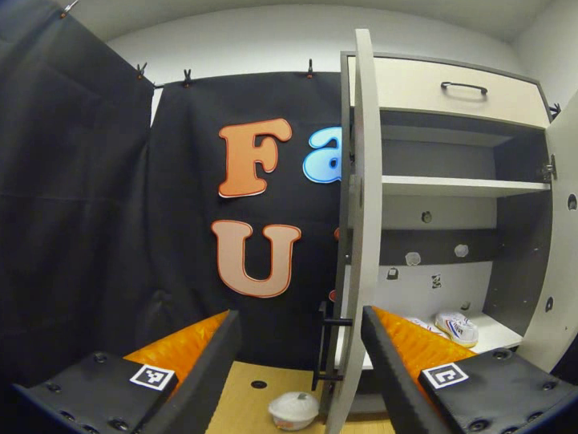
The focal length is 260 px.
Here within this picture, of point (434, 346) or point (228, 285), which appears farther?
point (228, 285)

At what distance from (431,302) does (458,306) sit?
0.359 ft

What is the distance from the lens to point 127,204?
0.69 metres

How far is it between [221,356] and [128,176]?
79.4 cm

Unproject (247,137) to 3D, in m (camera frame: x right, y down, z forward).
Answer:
(-0.155, -0.327, 0.886)

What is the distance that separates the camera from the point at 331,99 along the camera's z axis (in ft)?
2.93

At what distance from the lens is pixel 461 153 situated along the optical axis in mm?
645

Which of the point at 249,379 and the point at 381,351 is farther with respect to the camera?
the point at 249,379

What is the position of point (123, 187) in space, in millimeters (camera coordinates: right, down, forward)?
(-517, -92, 674)

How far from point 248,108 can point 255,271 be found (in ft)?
2.31

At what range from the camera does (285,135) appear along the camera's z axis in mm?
866

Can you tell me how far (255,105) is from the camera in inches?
36.43

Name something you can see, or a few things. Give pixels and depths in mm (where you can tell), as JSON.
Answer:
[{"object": "empty shelf", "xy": [459, 185]}, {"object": "white shoe", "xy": [458, 326], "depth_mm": 511}, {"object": "shoe cabinet", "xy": [451, 91], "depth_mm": 412}]

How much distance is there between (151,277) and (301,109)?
893 millimetres

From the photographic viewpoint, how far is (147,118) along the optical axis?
2.516 feet

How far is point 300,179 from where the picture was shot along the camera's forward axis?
2.782 feet

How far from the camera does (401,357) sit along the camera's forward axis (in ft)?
0.29
